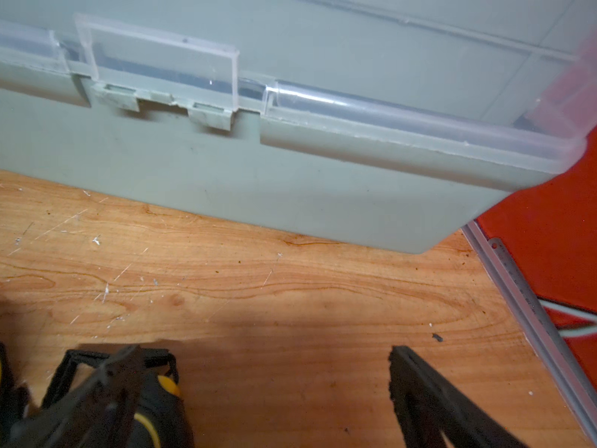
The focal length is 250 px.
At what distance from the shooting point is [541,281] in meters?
0.292

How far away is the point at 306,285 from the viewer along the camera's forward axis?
19.6 cm

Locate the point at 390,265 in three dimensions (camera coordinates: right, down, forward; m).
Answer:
(0.077, 0.033, 0.226)

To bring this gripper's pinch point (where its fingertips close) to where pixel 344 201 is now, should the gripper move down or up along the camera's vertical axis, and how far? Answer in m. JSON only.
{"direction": "up", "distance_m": 0.063}

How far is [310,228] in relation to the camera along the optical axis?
203 millimetres

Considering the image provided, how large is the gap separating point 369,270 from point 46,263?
9.48 inches

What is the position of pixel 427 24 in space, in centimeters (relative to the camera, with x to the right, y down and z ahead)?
(5.8, -8.5, 12.0)

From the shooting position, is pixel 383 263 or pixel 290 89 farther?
pixel 383 263

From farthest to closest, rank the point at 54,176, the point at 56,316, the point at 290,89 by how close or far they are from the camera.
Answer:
the point at 54,176 > the point at 56,316 > the point at 290,89

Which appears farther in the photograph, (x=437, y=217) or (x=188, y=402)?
(x=437, y=217)

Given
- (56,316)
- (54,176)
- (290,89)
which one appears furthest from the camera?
(54,176)

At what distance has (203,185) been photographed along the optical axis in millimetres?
168

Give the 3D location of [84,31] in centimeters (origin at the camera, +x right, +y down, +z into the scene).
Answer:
(-9.2, -7.7, 9.5)

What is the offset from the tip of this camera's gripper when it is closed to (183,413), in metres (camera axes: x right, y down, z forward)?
(-0.043, 0.033, 0.016)

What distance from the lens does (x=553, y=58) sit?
0.131 m

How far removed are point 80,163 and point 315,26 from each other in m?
0.174

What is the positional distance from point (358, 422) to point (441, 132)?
0.504ft

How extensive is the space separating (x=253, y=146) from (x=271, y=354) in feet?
0.395

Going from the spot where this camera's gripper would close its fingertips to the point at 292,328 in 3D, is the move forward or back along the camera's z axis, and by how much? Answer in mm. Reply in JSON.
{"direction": "forward", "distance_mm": 78}

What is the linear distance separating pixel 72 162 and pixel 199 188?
0.305 ft

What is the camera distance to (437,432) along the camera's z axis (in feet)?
0.281

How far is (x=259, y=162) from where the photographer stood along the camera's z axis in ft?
0.488

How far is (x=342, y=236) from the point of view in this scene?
0.688 feet

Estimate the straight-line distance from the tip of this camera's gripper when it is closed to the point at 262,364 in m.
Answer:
0.069

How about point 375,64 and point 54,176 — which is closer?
point 375,64

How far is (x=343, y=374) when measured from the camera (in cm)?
16.5

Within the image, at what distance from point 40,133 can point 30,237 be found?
74 mm
